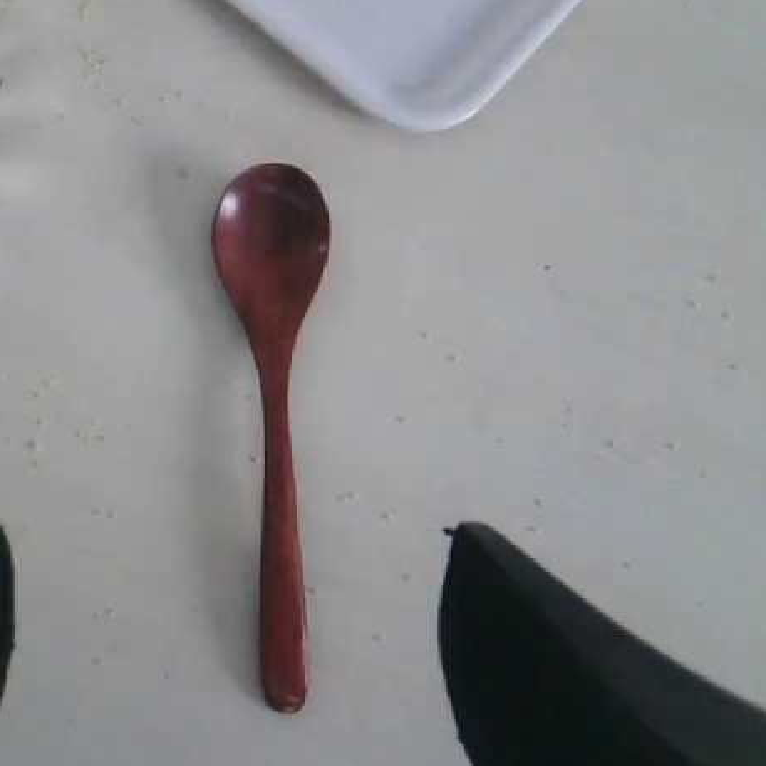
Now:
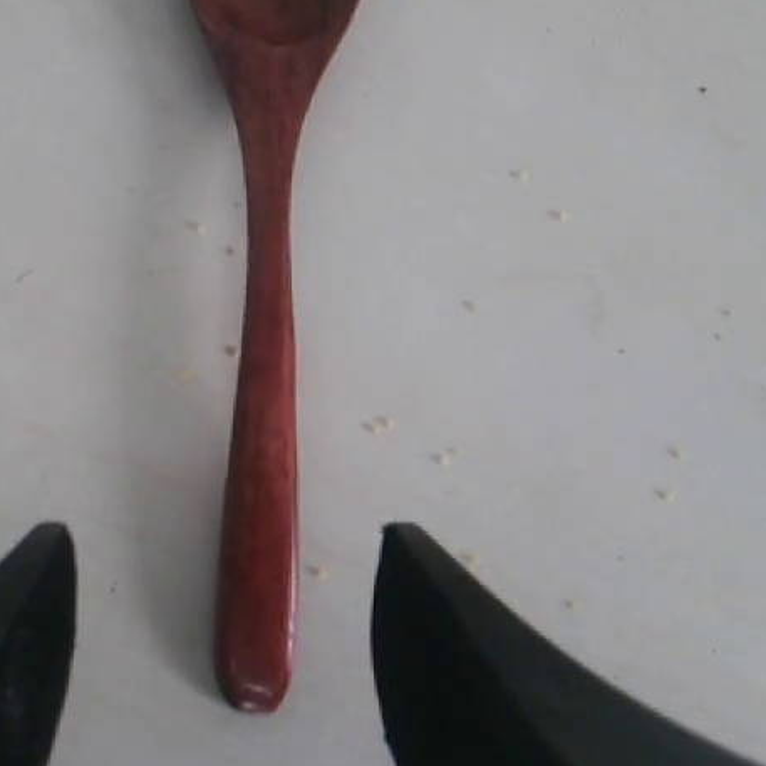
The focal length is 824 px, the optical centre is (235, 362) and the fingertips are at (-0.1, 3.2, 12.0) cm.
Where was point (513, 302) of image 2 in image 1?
[430, 415]
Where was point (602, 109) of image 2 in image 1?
[480, 291]
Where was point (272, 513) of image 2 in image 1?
[286, 565]
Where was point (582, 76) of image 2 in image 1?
[466, 272]
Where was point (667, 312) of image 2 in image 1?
[530, 413]
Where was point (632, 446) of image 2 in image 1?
[511, 499]
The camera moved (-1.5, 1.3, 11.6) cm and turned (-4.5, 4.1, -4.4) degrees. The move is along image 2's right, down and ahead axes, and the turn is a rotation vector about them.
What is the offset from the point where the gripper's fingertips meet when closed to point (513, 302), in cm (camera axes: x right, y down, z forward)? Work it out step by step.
Same point in image 1: (430, 415)
Lens distortion: small
Without the rotation = (430, 415) rotated by (4.5, -4.1, 4.4) degrees = (366, 362)
Disparity in x = 366 - 513 = -147 px
Pixels from centre = 366 - 235 = 131 px
Depth = (focal length * move right - pixels from centre * move ahead) / disparity = (824 * (-1.5) - 131 * 11.6) / (-147) = (-1236 - 1519.6) / (-147) = -2755.6 / (-147) = 18.7 cm
Right of the camera = (x - centre x) * depth / focal length = (513 - 235) * 18.7 / 824 = 6.3 cm
Down from the camera = (y - centre y) * depth / focal length = (302 - 362) * 18.7 / 824 = -1.4 cm
Offset = (right, down, depth) - fingertips = (6.3, -1.4, 18.7) - (-0.1, 3.2, 12.0) = (6.4, -4.6, 6.7) cm
Between the fingers? no
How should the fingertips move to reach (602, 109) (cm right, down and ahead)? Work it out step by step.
Same point in image 1: (480, 291)
Lens distortion: small
Without the rotation = (480, 291) rotated by (4.5, -4.1, 4.4) degrees = (426, 244)
Disparity in x = 426 - 602 = -176 px
Pixels from centre = 426 - 235 = 191 px
Depth = (focal length * move right - pixels from centre * move ahead) / disparity = (824 * (-1.5) - 191 * 11.6) / (-176) = (-1236 - 2215.6) / (-176) = -3451.6 / (-176) = 19.6 cm
Right of the camera = (x - centre x) * depth / focal length = (602 - 235) * 19.6 / 824 = 8.7 cm
Down from the camera = (y - centre y) * depth / focal length = (109 - 362) * 19.6 / 824 = -6.0 cm
Offset = (right, down, depth) - fingertips = (8.7, -6.0, 19.6) - (-0.1, 3.2, 12.0) = (8.8, -9.2, 7.6) cm
Between the fingers? no
